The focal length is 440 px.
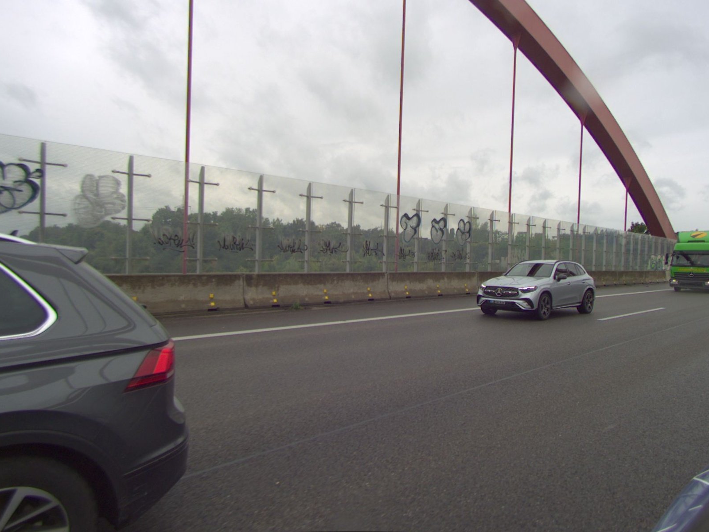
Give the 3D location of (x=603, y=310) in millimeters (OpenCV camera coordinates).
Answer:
(7832, 1369, 13871)

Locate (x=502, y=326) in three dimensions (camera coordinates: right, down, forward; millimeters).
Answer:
(3498, 1378, 10386)

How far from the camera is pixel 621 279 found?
32.2 meters

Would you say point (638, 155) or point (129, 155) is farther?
point (638, 155)

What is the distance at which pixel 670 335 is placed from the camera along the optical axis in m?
9.28

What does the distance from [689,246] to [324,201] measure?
23.7 meters

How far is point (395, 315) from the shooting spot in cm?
1227

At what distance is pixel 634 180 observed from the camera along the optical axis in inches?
1588

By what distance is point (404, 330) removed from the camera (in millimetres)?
9575

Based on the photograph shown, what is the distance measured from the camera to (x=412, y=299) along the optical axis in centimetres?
1729

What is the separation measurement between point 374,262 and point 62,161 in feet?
228

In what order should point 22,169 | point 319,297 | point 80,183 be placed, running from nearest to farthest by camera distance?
point 22,169, point 80,183, point 319,297

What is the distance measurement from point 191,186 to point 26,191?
395 centimetres

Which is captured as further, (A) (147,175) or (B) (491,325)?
(A) (147,175)

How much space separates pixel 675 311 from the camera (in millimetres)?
14110

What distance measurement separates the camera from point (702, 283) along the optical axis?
85.3 ft

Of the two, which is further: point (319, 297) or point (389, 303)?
point (389, 303)

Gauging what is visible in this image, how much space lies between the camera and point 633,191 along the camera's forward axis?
42.0 m

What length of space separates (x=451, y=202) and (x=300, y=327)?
1319 centimetres

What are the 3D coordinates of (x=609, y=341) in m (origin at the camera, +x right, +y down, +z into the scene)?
(4.91, 1.40, 8.50)

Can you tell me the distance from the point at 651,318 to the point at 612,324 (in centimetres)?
225

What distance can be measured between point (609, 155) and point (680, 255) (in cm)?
1377

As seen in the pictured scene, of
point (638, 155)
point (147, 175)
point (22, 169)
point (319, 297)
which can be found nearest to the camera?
point (22, 169)
